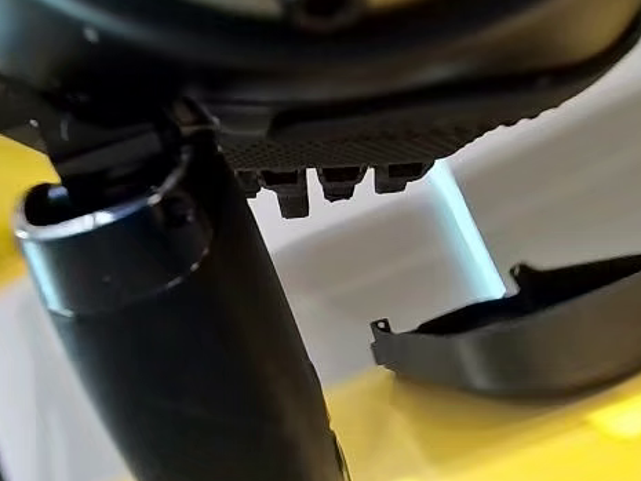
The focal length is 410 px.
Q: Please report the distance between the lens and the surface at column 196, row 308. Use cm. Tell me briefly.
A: Roughly 6.2 centimeters.
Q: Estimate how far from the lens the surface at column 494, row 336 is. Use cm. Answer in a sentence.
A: I'd estimate 21.7 centimeters.
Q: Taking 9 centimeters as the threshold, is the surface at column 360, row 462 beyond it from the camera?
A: Yes
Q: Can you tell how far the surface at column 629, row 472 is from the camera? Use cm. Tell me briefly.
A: 15.7 centimeters or so.
